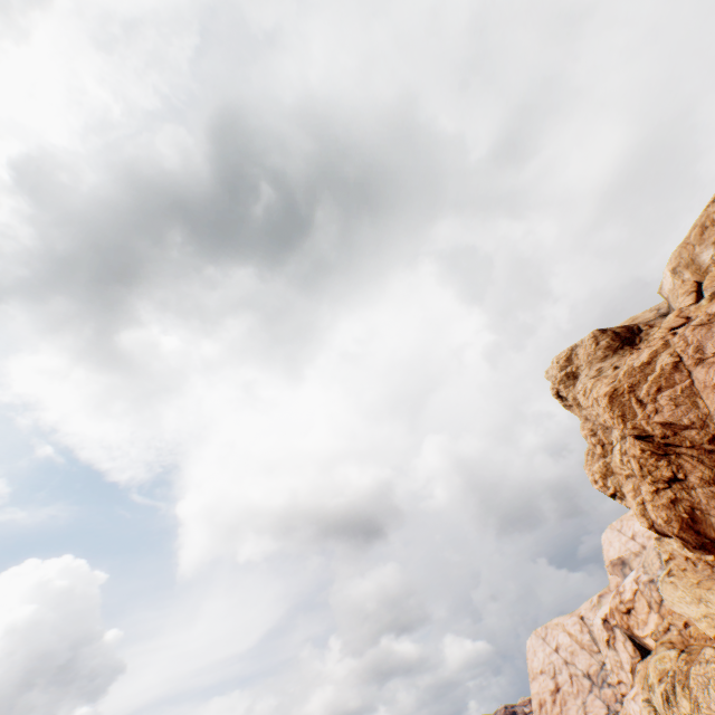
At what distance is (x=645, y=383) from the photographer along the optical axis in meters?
22.4

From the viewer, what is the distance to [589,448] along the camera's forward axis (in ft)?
98.9

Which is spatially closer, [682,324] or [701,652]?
[682,324]

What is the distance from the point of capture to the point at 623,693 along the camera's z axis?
77.2 m

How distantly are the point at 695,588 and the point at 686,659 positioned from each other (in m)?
12.6

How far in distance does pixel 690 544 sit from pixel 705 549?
0.68 m

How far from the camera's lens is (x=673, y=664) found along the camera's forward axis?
60719 mm

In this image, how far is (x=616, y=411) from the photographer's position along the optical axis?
2336cm

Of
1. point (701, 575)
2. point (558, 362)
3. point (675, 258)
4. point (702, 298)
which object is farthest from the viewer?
point (701, 575)

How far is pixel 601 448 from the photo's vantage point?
27.7m

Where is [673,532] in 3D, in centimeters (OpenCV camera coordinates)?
(1934, 1071, 2191)

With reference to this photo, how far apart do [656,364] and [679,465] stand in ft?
19.9

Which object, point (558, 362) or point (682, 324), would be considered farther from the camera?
point (558, 362)

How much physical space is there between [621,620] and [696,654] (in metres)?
21.0

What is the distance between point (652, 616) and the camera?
73625 millimetres

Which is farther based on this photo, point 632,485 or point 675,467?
point 632,485

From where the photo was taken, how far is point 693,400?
2011cm

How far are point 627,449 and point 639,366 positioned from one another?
558 centimetres

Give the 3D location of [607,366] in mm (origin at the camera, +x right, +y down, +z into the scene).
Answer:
(23092, 878, 33062)

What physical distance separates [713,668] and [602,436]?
6155 centimetres

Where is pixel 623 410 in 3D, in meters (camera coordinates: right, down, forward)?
(17.18, 3.42, 23.05)

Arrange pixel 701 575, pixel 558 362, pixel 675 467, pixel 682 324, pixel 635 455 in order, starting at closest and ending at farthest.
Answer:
1. pixel 675 467
2. pixel 635 455
3. pixel 682 324
4. pixel 558 362
5. pixel 701 575

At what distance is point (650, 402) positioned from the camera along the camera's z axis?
2188 cm
